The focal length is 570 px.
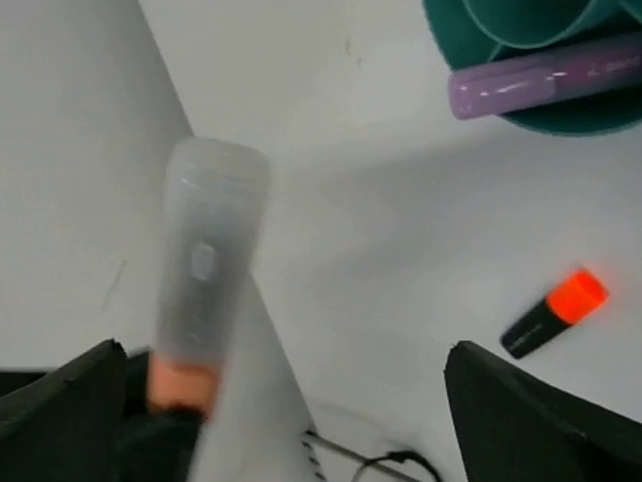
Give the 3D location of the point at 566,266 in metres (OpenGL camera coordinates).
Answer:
(0.168, -0.018, -0.396)

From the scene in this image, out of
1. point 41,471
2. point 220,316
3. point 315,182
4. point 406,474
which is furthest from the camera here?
point 406,474

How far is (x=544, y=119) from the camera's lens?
270mm

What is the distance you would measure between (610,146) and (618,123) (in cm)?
10.9

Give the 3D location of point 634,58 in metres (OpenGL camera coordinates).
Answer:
(0.134, 0.078, -0.250)

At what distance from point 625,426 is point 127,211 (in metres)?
0.768

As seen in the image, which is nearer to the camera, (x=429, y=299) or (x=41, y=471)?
(x=41, y=471)

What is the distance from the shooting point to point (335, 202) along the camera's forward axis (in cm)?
57.6

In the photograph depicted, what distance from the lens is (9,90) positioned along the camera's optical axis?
2.334ft

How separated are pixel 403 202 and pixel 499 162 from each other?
111 millimetres

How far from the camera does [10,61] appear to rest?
2.344ft

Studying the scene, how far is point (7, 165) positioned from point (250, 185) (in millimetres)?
689

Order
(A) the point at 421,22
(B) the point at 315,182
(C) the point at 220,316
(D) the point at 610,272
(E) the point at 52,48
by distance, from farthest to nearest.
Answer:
(E) the point at 52,48 → (B) the point at 315,182 → (A) the point at 421,22 → (D) the point at 610,272 → (C) the point at 220,316

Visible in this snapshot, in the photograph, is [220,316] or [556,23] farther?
[556,23]

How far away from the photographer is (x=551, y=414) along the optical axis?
0.302 ft

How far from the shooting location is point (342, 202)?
1.862 ft

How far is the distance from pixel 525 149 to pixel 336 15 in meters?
0.194

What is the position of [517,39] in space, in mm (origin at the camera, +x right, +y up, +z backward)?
(78, 80, -232)

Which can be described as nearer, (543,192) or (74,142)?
(543,192)

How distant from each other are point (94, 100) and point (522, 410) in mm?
783

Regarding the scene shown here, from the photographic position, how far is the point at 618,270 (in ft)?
1.205

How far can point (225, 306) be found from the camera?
0.154m

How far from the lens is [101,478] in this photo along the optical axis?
0.122m
